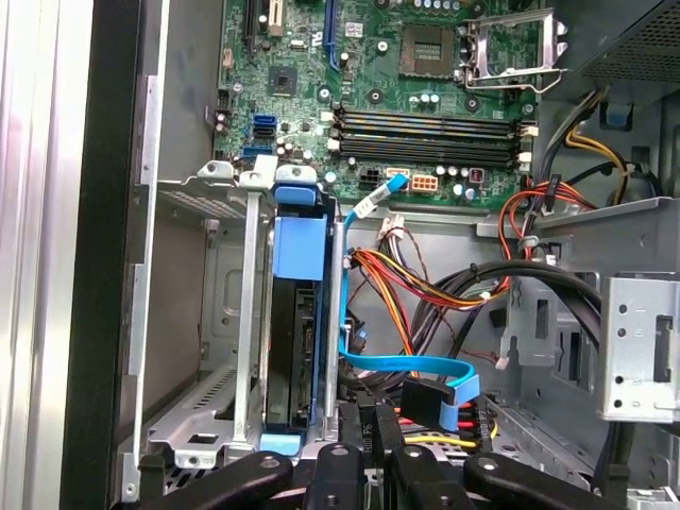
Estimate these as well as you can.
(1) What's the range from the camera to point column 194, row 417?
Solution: Approximately 20.9 cm.
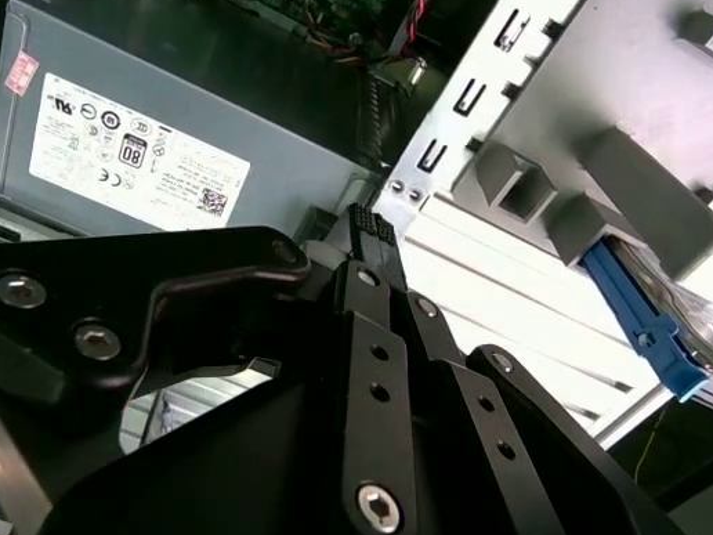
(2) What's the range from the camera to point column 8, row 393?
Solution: Approximately 6.7 cm.
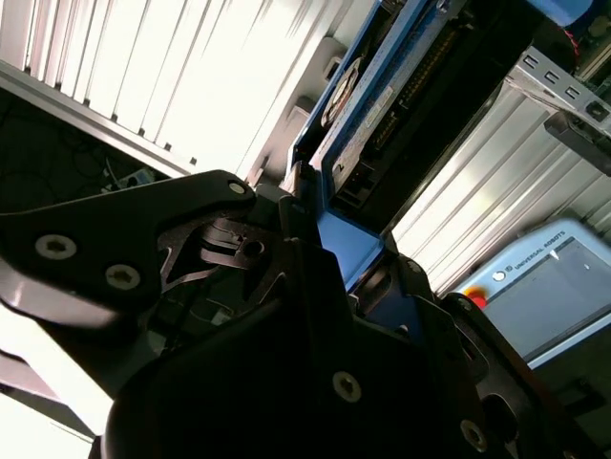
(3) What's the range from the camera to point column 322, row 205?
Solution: Approximately 13.3 cm.
